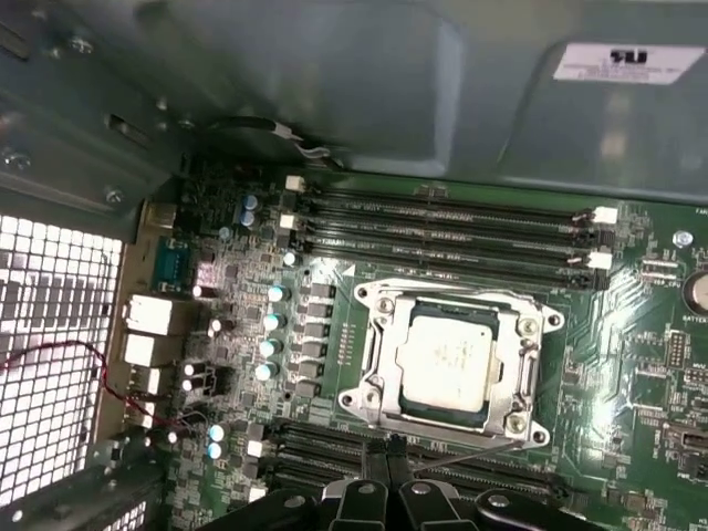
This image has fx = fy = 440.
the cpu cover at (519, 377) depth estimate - 8.1 in
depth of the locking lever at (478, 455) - 8.3 in
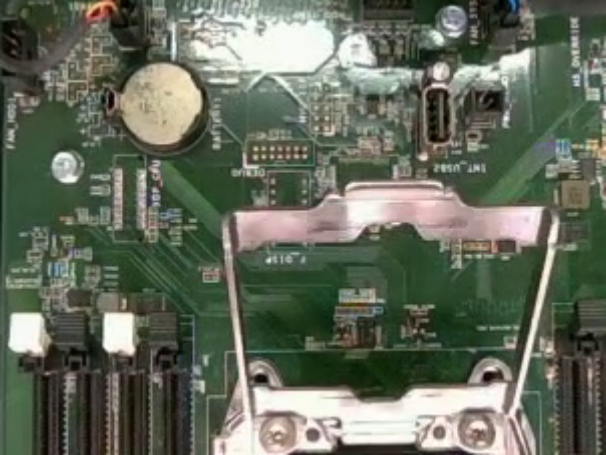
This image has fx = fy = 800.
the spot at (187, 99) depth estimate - 7.6 in
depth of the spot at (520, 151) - 7.6 in
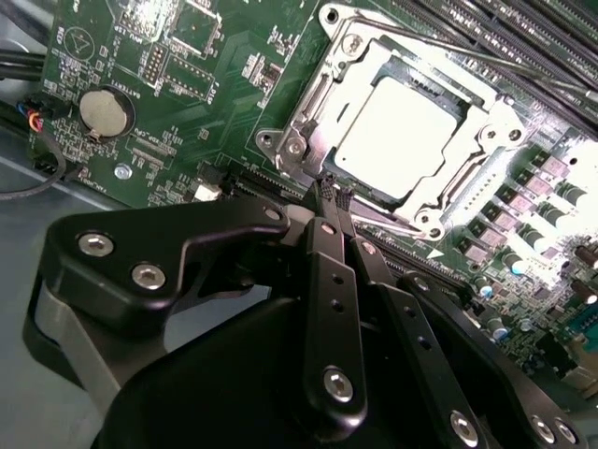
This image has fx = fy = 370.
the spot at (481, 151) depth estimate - 6.4 in
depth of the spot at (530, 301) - 7.9 in
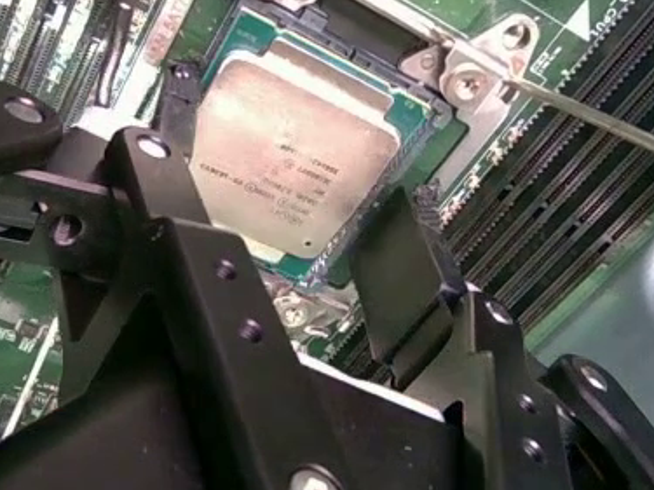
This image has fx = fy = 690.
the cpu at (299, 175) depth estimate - 5.9 in
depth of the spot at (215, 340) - 3.0 in
